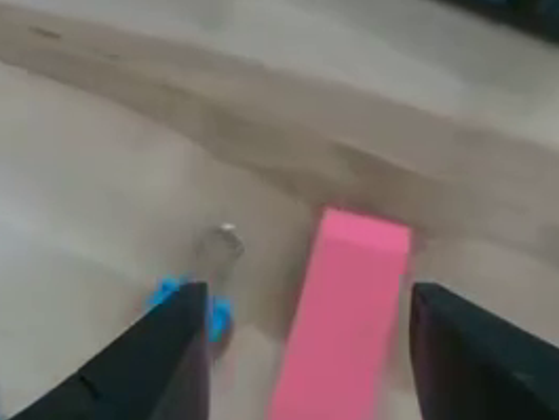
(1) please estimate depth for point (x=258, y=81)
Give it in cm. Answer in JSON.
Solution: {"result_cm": 15.2}
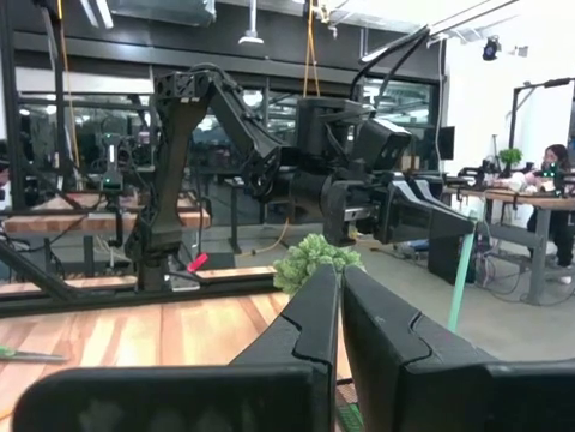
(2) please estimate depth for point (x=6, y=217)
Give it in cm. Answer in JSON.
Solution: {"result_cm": 156.0}
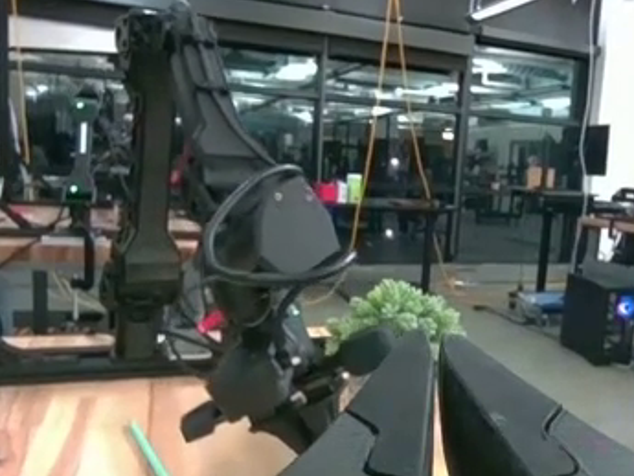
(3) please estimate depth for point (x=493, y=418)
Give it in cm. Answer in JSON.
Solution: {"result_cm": 7.2}
